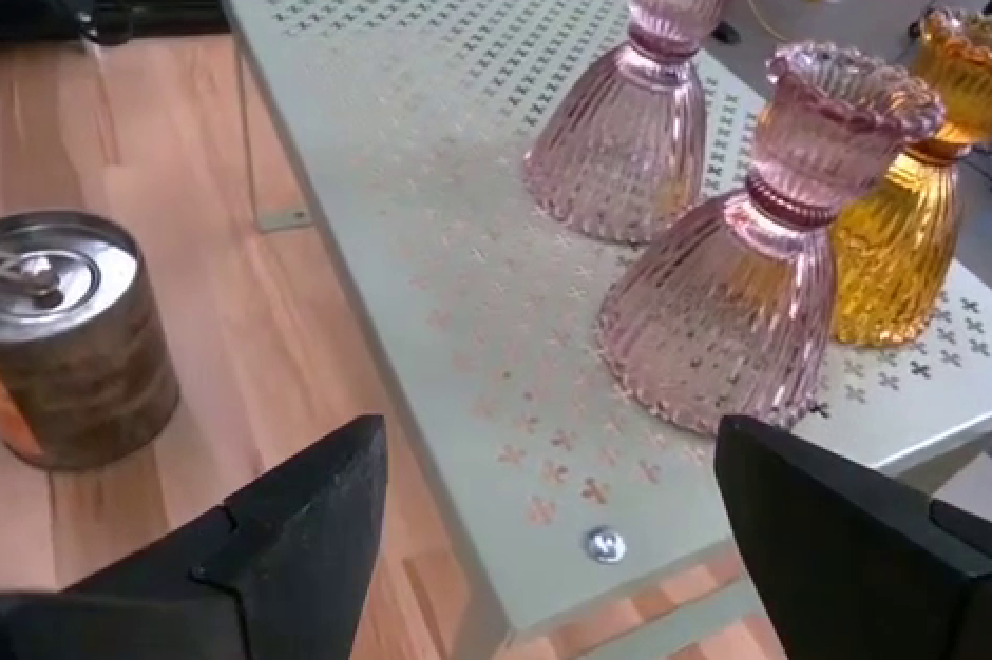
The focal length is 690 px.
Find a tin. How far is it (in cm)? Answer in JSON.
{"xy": [34, 294], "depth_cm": 25.7}
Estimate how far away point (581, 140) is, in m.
0.23
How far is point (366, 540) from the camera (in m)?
0.09
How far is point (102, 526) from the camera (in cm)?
28.8
